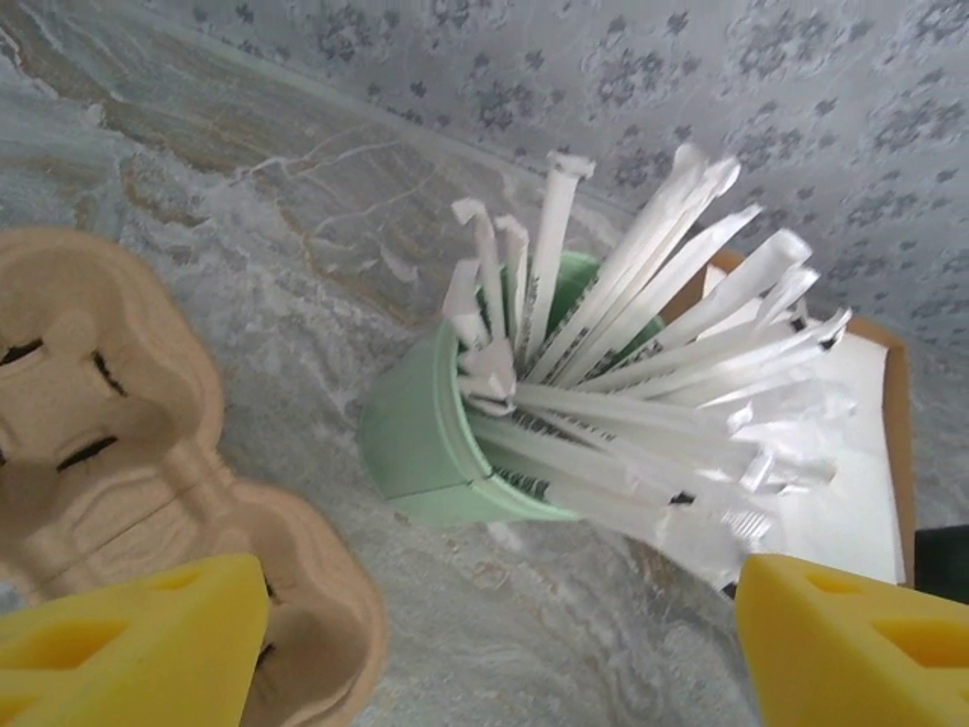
Question: Please check if the fingers are aligned to the mint cup within 40 millimetres. Write 1 for yes and 0 for no.
Answer: 0

Question: What is the depth gap between the gripper fingertips and the mint cup, along the approach direction only? Write numbers in words.
Answer: One hundred thirty-eight millimetres

